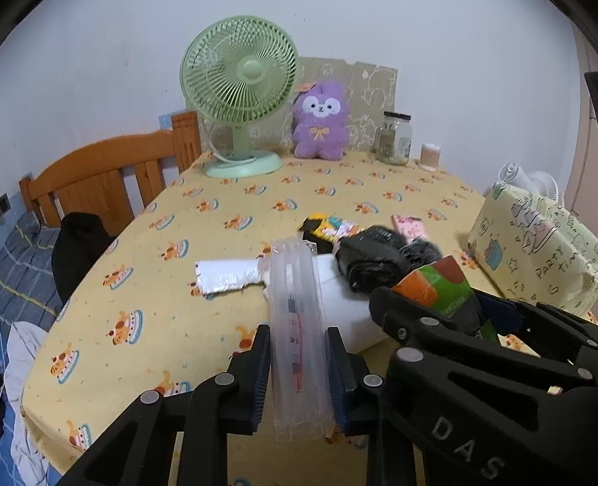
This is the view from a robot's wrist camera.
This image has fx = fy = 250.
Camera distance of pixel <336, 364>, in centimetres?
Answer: 7.9 centimetres
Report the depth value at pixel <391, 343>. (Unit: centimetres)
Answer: 16.5 centimetres
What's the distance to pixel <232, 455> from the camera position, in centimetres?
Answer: 9.6 centimetres
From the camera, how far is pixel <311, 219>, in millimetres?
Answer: 270 millimetres
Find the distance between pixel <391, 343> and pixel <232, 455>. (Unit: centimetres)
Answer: 13.3 centimetres
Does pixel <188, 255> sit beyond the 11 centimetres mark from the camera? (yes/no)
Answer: yes
